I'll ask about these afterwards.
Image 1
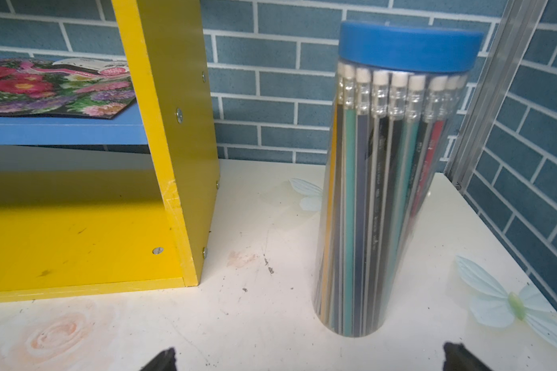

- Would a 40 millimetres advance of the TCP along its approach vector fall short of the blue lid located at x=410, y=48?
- Yes.
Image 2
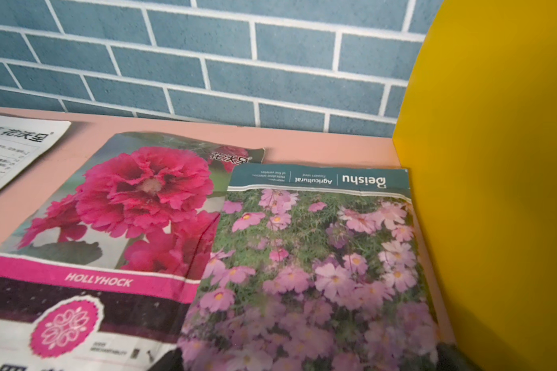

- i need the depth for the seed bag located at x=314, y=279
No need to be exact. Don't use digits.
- One hundred twenty millimetres.
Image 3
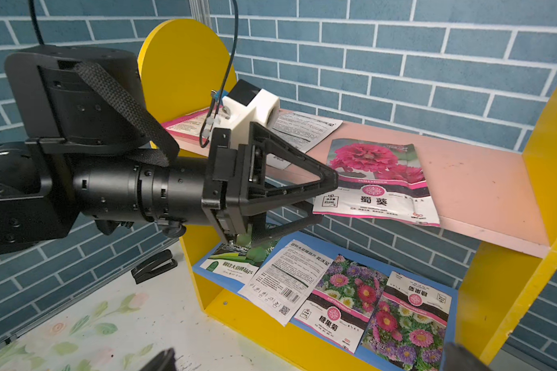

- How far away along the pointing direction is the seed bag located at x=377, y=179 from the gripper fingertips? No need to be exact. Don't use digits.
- Two hundred nineteen millimetres.
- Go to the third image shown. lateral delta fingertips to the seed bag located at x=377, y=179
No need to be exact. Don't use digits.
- Right by eighty millimetres.
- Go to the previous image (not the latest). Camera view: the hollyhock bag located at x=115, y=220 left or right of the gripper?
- Left.
